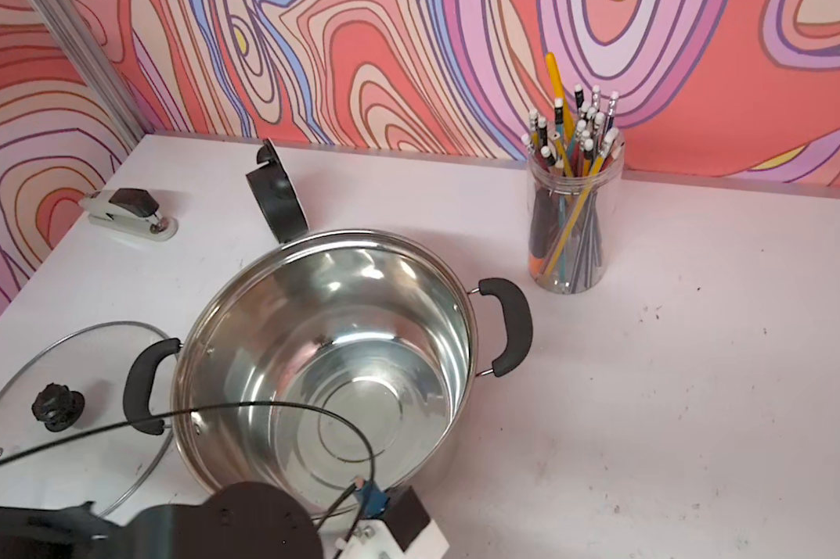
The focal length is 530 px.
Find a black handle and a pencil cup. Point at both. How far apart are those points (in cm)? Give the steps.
Black handle: at (142, 370), depth ≈ 45.3 cm
Pencil cup: at (571, 204), depth ≈ 48.0 cm
Difference across the image ≈ 40.1 cm
Depth difference = 48.0 − 45.3 = 2.7 cm
Distance = √(difference across the image² + depth difference²) = √(40.1² + 2.7²) = 40.2 cm
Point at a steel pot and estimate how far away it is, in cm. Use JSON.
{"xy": [341, 328], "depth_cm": 57.4}
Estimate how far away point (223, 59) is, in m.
0.750
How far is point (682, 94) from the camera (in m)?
0.585
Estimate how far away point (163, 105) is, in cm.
85.1
